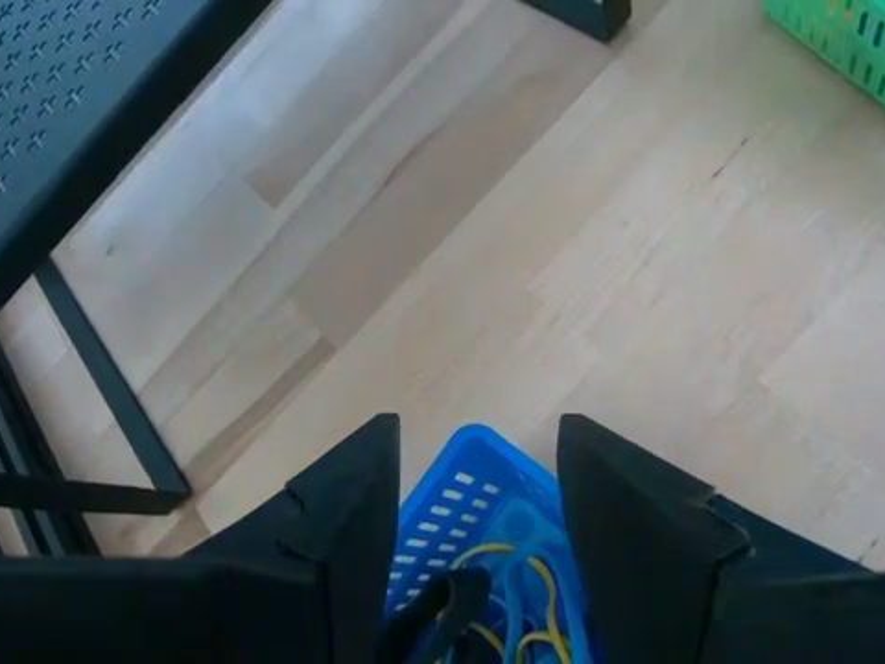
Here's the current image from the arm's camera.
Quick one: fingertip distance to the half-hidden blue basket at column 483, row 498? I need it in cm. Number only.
12.7
